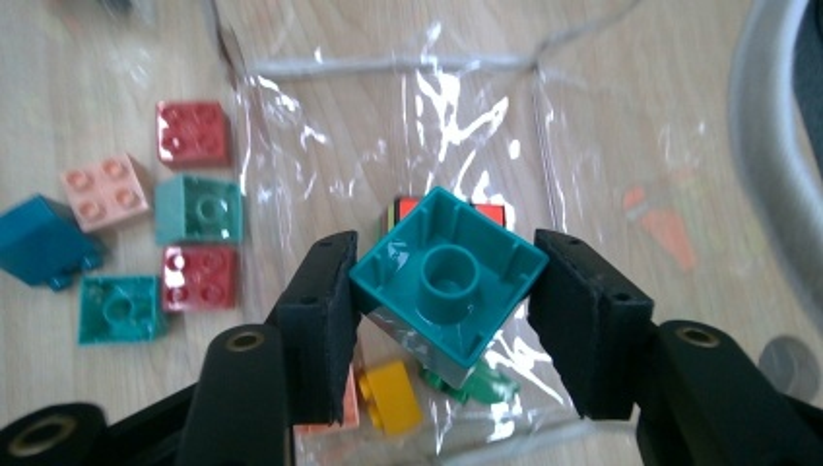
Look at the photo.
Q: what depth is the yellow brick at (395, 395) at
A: 206 mm or so.
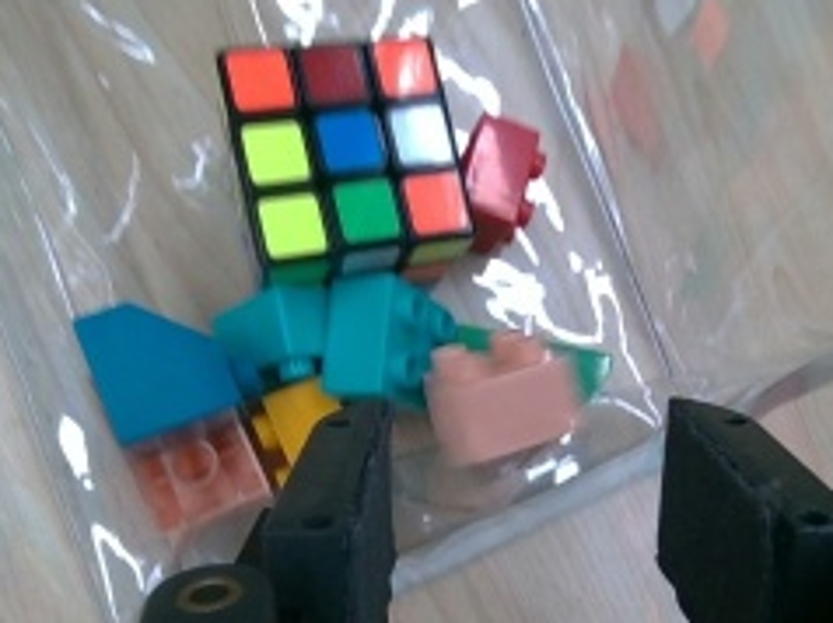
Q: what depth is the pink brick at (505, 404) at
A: 201 mm or so.
